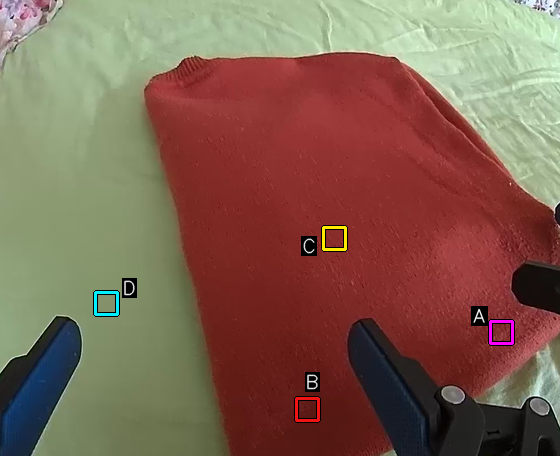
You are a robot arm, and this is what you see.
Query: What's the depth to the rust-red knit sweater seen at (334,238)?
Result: 7.8 inches
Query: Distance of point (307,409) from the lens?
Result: 6.0 inches
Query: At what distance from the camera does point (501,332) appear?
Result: 6.7 inches
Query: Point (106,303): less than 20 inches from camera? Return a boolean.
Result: True
